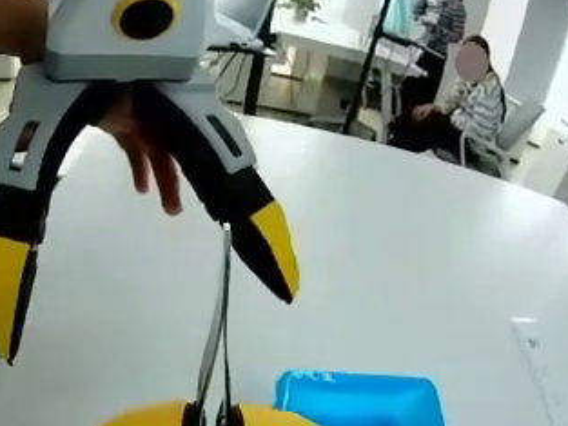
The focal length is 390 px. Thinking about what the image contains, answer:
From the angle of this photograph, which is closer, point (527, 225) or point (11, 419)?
point (11, 419)

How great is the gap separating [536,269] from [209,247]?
531 mm

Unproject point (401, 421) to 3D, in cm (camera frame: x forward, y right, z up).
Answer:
(25.6, 9.8, -15.7)

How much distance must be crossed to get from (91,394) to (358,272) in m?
0.292

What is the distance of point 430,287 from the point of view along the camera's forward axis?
0.425m

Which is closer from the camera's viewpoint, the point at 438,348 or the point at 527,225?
the point at 438,348

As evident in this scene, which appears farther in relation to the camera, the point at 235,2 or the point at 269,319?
the point at 235,2

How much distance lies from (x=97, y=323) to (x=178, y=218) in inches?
6.41

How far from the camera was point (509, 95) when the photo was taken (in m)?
3.412

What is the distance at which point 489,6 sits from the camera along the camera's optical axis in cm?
340.5

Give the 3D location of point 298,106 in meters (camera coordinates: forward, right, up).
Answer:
(3.008, 0.133, 0.858)

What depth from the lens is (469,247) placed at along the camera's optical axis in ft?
1.733

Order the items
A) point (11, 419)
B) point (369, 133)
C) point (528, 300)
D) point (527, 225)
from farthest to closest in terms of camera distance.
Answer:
point (369, 133) > point (527, 225) > point (528, 300) > point (11, 419)

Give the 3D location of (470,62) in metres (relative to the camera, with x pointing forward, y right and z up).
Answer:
(1.775, 1.029, 0.798)

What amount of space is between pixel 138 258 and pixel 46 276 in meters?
0.090

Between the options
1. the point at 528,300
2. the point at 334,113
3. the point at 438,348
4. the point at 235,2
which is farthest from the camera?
the point at 334,113

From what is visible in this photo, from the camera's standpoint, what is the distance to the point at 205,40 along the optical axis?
0.537 feet

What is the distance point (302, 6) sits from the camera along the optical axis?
272.9cm

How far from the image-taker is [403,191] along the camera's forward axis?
2.004 feet

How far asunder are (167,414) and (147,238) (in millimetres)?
297

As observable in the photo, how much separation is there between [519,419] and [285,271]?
1.047 ft

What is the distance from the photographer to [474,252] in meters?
0.517

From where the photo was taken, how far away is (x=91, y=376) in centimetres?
23.3
